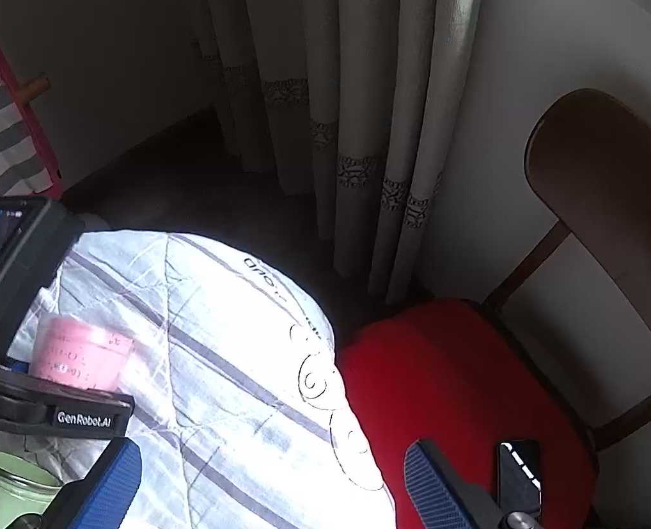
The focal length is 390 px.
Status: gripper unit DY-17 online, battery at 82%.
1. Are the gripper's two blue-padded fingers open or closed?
Open
2. How much distance separates the camera from the red cushion at (458, 395)? Answer in cm.
51.1 cm
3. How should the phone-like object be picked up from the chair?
Gently, by its edges
4. Which one is more in the foreground, point (479, 361) or point (91, 366)?
point (91, 366)
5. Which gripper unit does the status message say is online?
DY-17
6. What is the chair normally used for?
It is normally used for sitting on.
